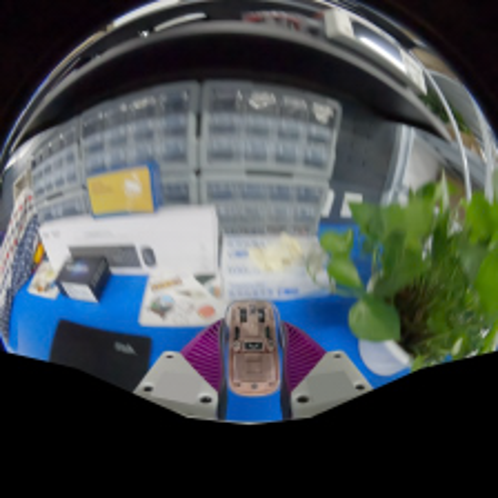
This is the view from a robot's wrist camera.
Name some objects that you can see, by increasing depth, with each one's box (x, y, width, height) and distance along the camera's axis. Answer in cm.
yellow and blue box: [87, 165, 75, 51], 28.5 cm
sticker sheet: [138, 273, 89, 54], 34.0 cm

